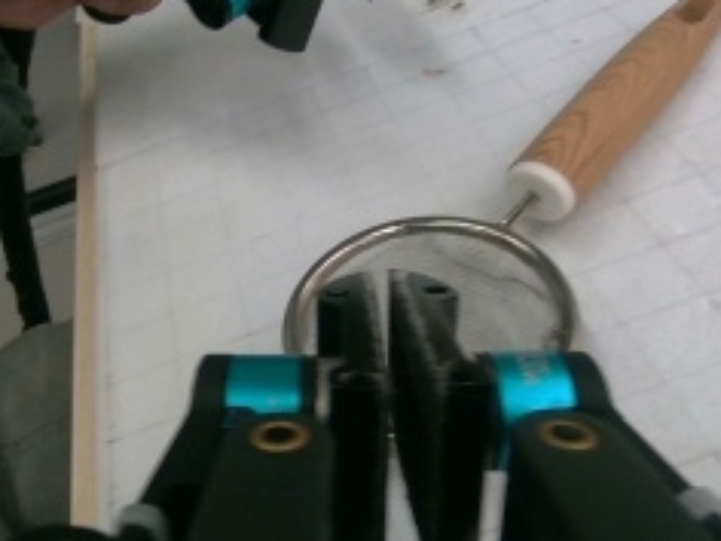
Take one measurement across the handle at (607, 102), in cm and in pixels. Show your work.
True span: about 2.1 cm
Edge pixels: (588, 83), (638, 132)
Span in pixels = sqrt((638 - 588)^2 + (132 - 83)^2) = 70 px
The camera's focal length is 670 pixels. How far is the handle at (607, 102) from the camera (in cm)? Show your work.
Distance = focal length * true span / span in pixels = 670 * 2.1 / 70 = 20.1 cm
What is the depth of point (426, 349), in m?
0.080
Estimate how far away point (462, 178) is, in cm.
22.1
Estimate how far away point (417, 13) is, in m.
0.295
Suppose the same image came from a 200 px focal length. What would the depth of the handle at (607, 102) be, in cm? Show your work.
Distance = focal length * true span / span in pixels = 200 * 2.1 / 70 = 6.0 cm
